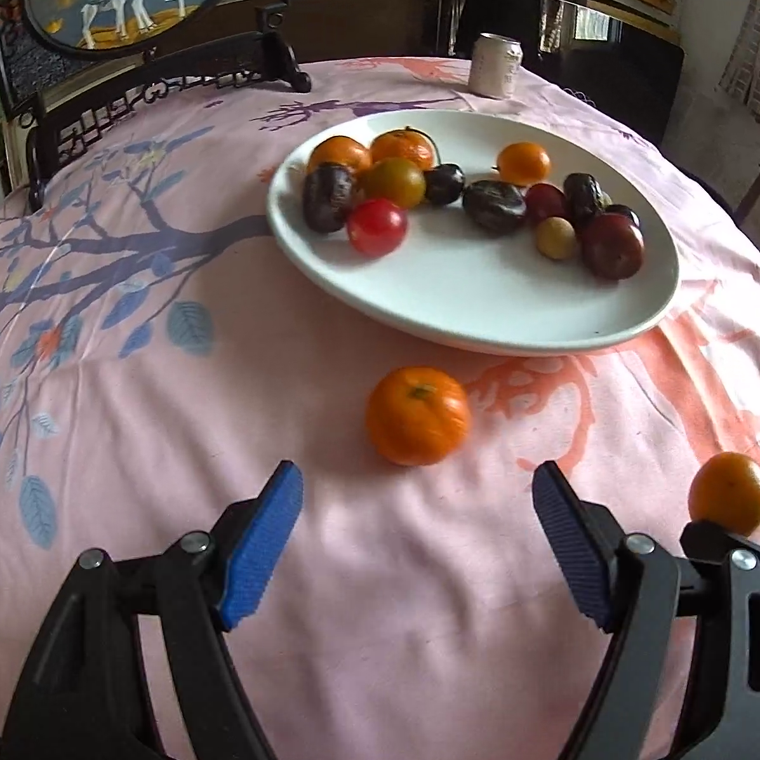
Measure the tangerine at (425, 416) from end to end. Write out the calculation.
Actual span: about 3.8 cm
Endpoints: (365, 416), (470, 416)
Span in pixels = 470 - 365 = 105 px
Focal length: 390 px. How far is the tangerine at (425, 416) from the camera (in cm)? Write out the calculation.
Distance = focal length * actual span / span in pixels = 390 * 3.8 / 105 = 14.1 cm
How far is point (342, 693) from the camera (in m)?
0.095
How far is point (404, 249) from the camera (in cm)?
21.2
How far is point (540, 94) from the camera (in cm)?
46.2
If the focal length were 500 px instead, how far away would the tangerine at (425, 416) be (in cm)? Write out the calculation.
Distance = focal length * actual span / span in pixels = 500 * 3.8 / 105 = 18.1 cm
